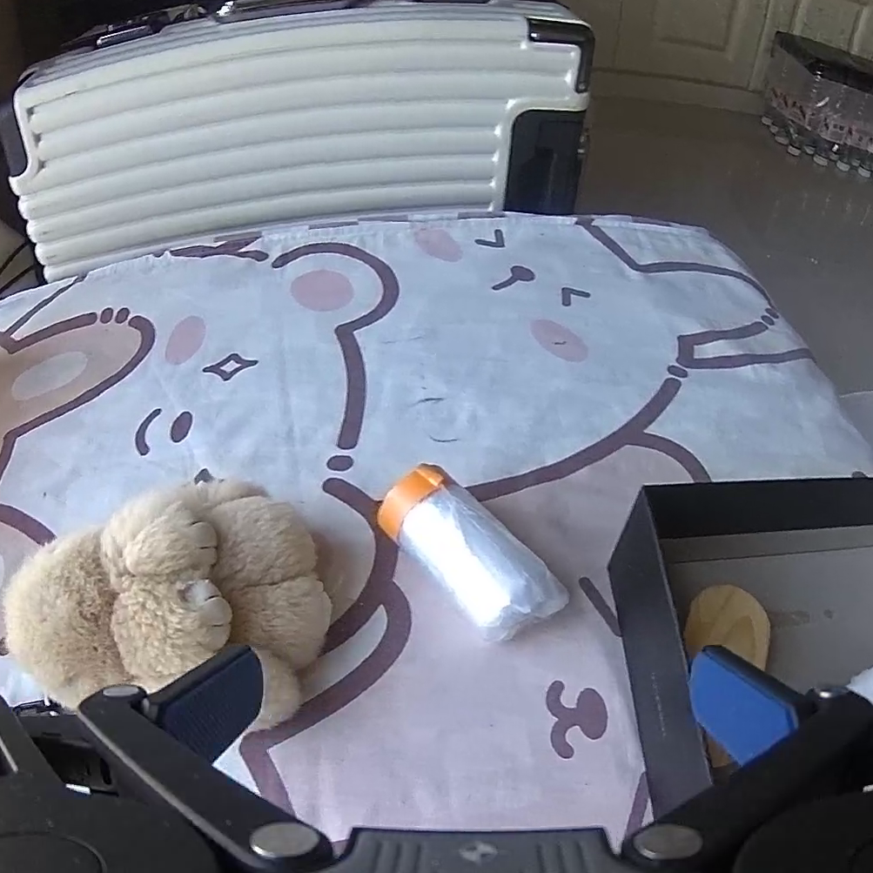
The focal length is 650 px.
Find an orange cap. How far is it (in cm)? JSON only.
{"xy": [422, 480], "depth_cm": 30.5}
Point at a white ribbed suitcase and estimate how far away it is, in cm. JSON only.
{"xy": [320, 103], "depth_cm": 41.2}
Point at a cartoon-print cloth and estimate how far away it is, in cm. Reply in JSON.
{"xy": [562, 362], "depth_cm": 41.8}
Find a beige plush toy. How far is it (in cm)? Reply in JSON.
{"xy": [190, 570], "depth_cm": 24.5}
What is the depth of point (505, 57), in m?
0.407
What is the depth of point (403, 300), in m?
0.449
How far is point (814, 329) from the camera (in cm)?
75.4
